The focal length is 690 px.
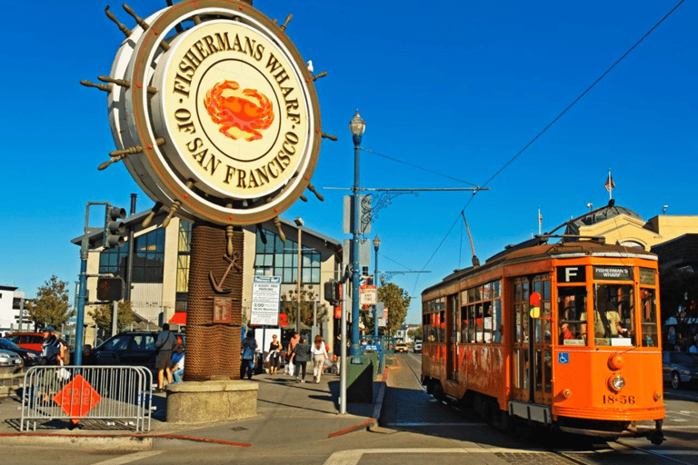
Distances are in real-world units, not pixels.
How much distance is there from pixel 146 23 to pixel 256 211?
4.07 metres

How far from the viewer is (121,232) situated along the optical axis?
46.6ft

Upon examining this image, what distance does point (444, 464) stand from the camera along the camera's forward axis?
9.45 m

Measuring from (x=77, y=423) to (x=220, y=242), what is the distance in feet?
13.8

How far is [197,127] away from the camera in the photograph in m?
12.8

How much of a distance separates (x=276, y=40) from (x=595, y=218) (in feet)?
180

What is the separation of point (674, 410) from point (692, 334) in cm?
2284

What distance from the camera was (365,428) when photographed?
43.8 ft

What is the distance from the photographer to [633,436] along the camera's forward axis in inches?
404

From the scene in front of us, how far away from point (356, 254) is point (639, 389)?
27.4 ft

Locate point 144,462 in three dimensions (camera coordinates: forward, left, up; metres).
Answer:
(9.76, 2.90, -3.27)

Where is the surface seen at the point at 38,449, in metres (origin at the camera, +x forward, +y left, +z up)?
(11.09, 5.01, -3.50)

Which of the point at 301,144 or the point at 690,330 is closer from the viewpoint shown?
the point at 301,144

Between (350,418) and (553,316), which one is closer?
(553,316)

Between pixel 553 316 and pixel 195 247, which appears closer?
pixel 553 316

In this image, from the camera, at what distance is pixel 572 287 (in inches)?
418

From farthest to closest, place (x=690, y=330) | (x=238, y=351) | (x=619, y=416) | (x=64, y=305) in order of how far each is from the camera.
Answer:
(x=64, y=305)
(x=690, y=330)
(x=238, y=351)
(x=619, y=416)

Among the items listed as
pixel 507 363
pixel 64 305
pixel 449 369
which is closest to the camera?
pixel 507 363

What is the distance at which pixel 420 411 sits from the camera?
56.4 ft

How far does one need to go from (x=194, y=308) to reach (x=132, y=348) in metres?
9.35

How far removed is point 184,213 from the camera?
13.0 meters

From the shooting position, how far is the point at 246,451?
10.8 m

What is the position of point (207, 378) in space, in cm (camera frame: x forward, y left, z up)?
(1315, 270, -279)
